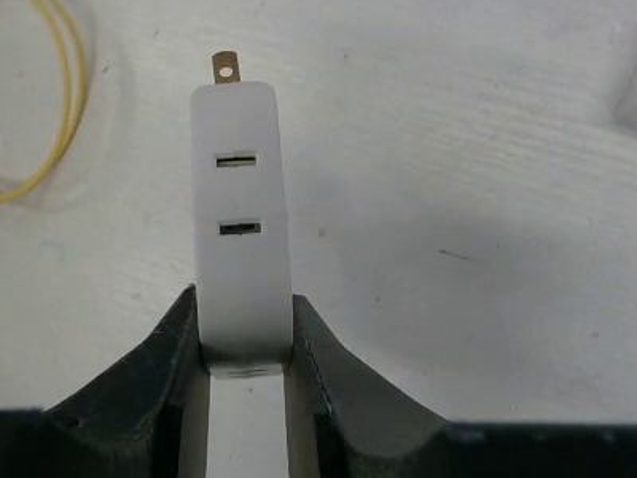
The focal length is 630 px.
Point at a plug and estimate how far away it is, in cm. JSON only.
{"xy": [244, 266], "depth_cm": 11.2}
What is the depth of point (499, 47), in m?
0.21
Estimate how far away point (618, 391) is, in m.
0.20
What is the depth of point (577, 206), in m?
0.21
